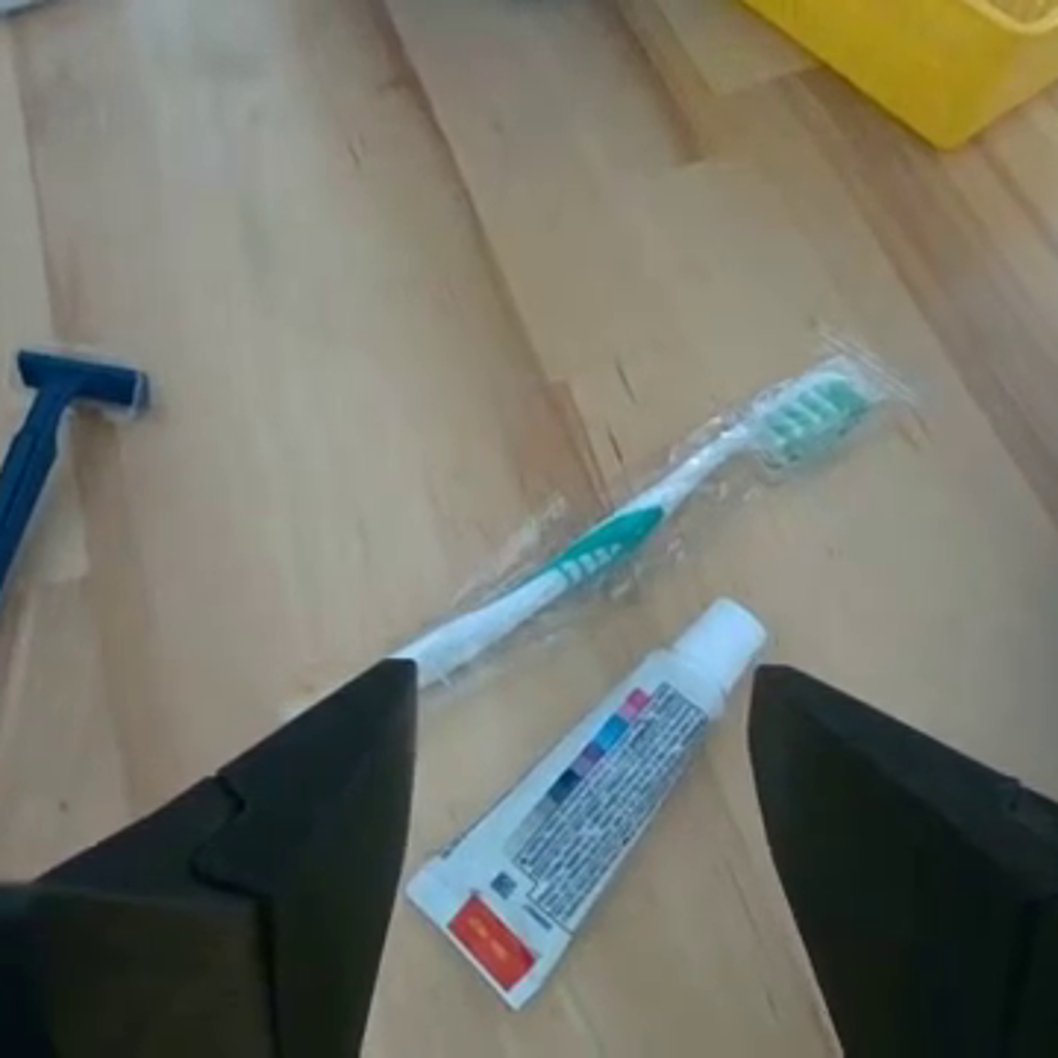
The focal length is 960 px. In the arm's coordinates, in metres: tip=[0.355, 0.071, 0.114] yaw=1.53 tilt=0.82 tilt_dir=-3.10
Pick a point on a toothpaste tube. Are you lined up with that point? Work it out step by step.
Toothpaste tube: at (509, 886)
Where the gripper would land if it went straight down: (601, 841)
Gap right in the picture ≈ -0.021 m
Gap up in the picture ≈ -0.008 m
Picture right, in the arm's axes = (cos(yaw), sin(yaw)) = (cos(1.53), sin(1.53)) = (0.041, 0.999)
Picture up, in the arm's axes = (-sin(yaw), cos(yaw)) = (-0.999, 0.041)
Move = gap right · picture right + gap up · picture up = -0.021 · (0.041, 0.999) + (-0.008) · (-0.999, 0.041) = (0.007, -0.021) m
New position = tip + move = (0.355, 0.071) + (0.007, -0.021) = (0.362, 0.050) m
Distance to move = √(0.007² + (-0.021)²) = 0.022 m
Lined up (within 0.02 m)? 0.022 ≥ 0.02, so no
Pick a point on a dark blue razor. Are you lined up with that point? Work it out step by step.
Dark blue razor: at (72, 380)
Where the gripper would land if it went straight down: (601, 841)
Gap right in the picture ≈ -0.148 m
Gap up in the picture ≈ 0.130 m
Picture right, in the arm's axes = (cos(yaw), sin(yaw)) = (cos(1.53), sin(1.53)) = (0.041, 0.999)
Picture up, in the arm's axes = (-sin(yaw), cos(yaw)) = (-0.999, 0.041)
Move = gap right · picture right + gap up · picture up = -0.148 · (0.041, 0.999) + 0.130 · (-0.999, 0.041) = (-0.136, -0.143) m
New position = tip + move = (0.355, 0.071) + (-0.136, -0.143) = (0.219, -0.072) m
Distance to move = √((-0.136)² + (-0.143)²) = 0.197 m
Lined up (within 0.02 m)? 0.197 ≥ 0.02, so no
